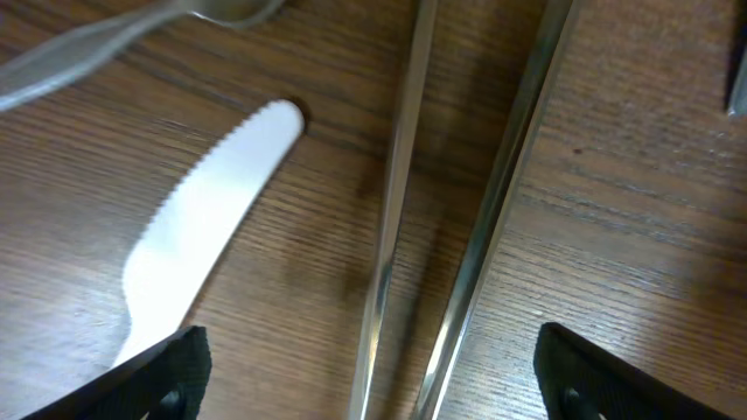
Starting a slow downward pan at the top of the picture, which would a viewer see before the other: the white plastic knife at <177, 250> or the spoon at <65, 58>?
the spoon

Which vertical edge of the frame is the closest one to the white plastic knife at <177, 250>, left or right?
left

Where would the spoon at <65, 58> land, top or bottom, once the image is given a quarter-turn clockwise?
top

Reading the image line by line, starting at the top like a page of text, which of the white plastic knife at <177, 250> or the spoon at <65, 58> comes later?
the white plastic knife

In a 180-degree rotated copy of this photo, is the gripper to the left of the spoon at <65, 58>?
yes

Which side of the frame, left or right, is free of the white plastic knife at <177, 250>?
right

